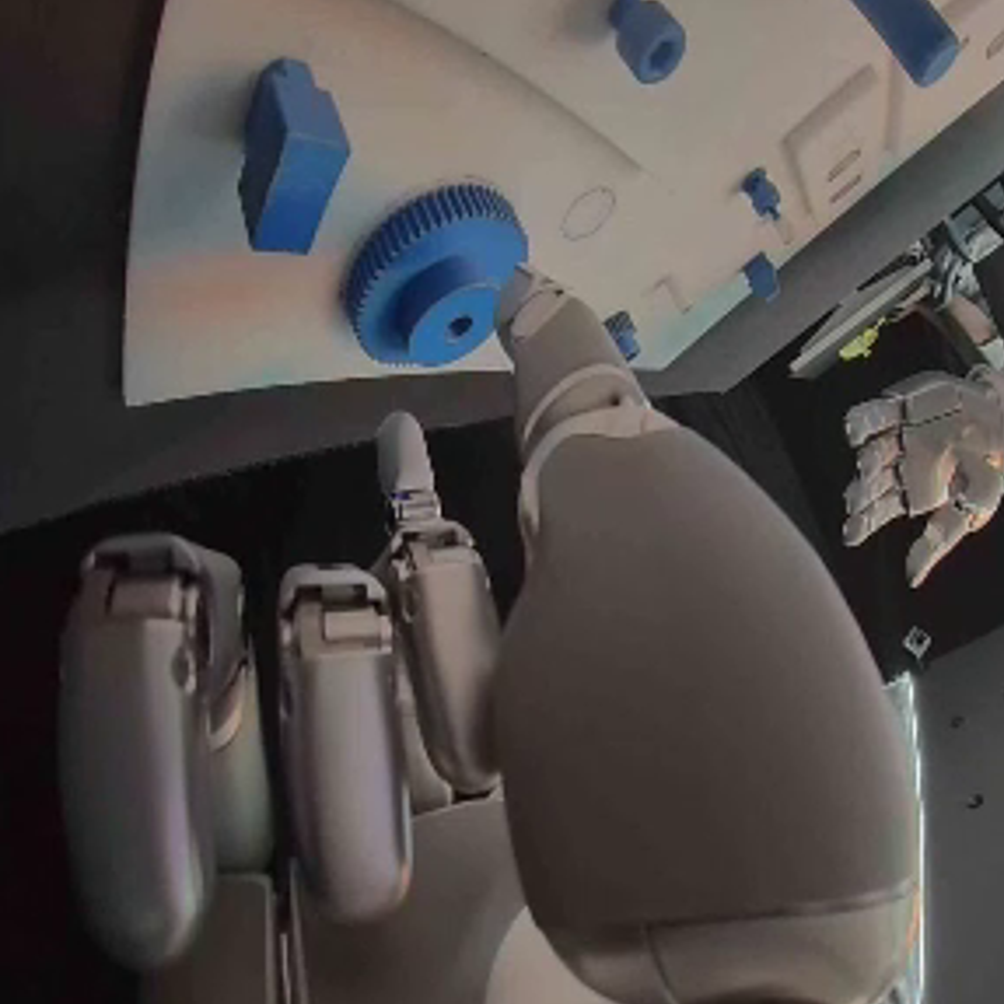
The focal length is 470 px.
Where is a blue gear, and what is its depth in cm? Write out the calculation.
Pixel: (428, 285)
Opposite edges: (390, 361), (477, 186)
Span in the image = sqrt((477 - 390)**2 + (361 - 186)**2) = 195 px
Actual span ~ 5.5 cm
Depth = focal length * actual span / span in the image = 470 * 5.5 / 195 = 13.3 cm
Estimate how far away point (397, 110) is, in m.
0.093
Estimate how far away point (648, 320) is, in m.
0.295
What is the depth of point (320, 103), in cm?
6.9
